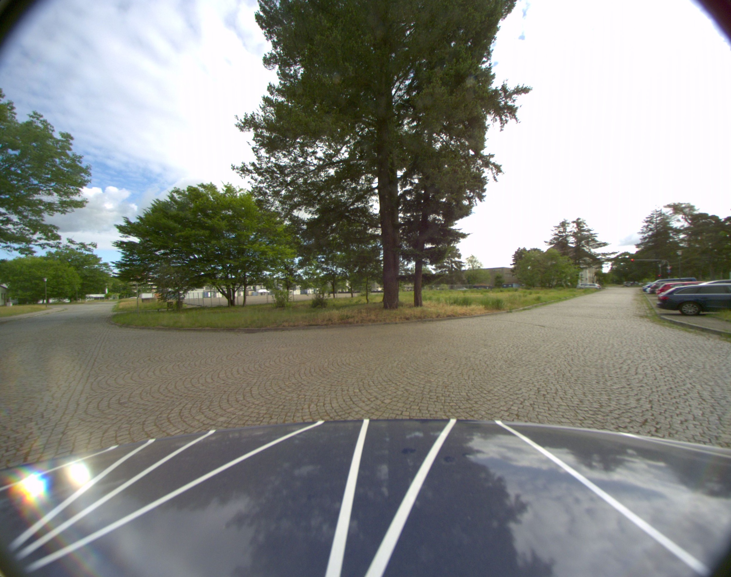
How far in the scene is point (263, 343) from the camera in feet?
29.1

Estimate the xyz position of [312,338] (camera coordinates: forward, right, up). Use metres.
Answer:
(9.44, -1.99, -1.74)

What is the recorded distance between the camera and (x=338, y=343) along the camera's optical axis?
8.47 meters

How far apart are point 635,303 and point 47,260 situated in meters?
118

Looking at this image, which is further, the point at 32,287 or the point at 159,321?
the point at 32,287

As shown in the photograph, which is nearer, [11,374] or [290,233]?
[11,374]

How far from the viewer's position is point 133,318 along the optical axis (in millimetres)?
16858

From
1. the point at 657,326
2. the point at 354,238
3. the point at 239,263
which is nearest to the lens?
the point at 657,326

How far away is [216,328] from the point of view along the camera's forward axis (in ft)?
39.8

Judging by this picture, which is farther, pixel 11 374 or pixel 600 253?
pixel 600 253

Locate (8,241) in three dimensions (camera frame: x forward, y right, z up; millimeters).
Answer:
(20922, -29261, 4108)

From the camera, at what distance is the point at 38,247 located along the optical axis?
20932 mm

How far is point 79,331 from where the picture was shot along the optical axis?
13.6 metres

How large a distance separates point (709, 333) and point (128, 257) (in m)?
33.4

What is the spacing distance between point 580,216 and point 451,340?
302 feet

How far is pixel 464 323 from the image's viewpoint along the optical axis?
41.0 ft

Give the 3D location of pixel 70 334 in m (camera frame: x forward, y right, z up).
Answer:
(12.41, -14.31, -2.10)

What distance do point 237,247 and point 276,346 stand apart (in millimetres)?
18748

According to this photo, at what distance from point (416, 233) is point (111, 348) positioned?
14.9m

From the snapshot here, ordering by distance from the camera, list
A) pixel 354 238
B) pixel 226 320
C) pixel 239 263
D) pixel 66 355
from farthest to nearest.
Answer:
pixel 239 263 > pixel 354 238 > pixel 226 320 > pixel 66 355

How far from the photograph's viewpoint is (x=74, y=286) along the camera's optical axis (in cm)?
7379

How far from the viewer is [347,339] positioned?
9.26 meters

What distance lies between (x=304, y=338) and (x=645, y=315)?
58.5 ft
